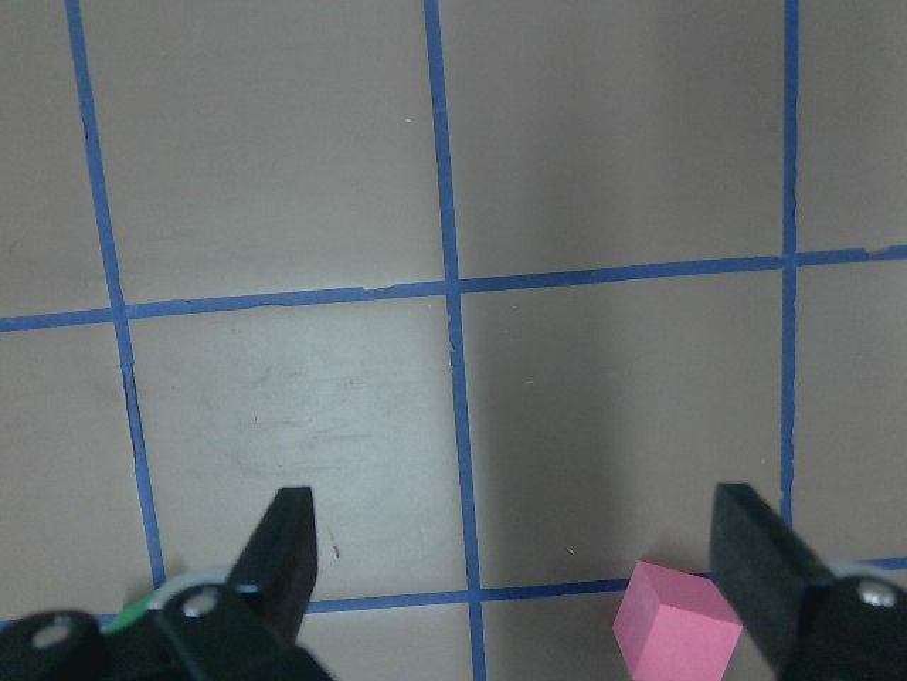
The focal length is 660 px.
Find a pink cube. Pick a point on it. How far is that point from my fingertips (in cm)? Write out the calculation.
Where the fingertips would meet: at (512, 499), depth ≈ 15.9 cm
Pink cube: at (678, 630), depth ≈ 44.6 cm
Forward = object depth - fingertip depth = 44.6 - 15.9 = 28.7 cm
Right of the fingertips ≈ 13.2 cm
Down from the fingertips ≈ 15.8 cm
Total distance = sqrt(forward^2 + right^2 + down^2) = sqrt(28.7^2 + 13.2^2 + 15.8^2) = 35.3 cm
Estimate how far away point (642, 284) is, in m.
0.471
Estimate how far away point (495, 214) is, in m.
0.462
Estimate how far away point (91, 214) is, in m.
0.461
